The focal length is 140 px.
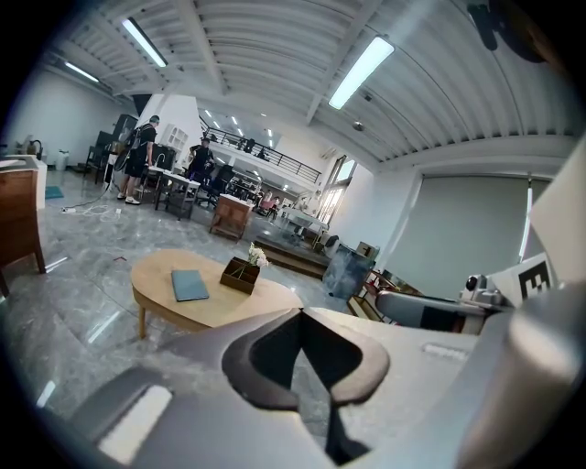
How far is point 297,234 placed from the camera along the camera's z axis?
4035mm

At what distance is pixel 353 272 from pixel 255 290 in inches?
65.51

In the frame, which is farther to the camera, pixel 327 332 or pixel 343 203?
pixel 343 203

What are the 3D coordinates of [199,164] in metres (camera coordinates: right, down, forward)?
(-2.257, -1.730, 2.568)

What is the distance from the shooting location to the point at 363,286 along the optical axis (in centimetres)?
208.1

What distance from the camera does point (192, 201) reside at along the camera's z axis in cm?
239.1

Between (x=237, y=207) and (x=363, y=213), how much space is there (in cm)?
256.7

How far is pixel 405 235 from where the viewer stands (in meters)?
1.848

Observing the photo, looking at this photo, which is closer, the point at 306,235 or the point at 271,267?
the point at 271,267

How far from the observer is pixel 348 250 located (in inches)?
81.22

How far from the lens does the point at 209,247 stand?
1.835 m

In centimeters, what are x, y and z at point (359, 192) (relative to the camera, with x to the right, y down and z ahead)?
(158.7, -118.4, 324.3)

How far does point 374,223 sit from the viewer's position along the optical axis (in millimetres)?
2403

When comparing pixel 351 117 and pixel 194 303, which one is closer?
pixel 194 303

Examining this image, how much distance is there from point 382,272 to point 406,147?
2.190 metres

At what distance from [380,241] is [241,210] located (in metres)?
2.480

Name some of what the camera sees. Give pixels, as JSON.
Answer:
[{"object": "table", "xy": [160, 297]}]

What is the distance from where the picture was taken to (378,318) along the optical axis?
1557 millimetres
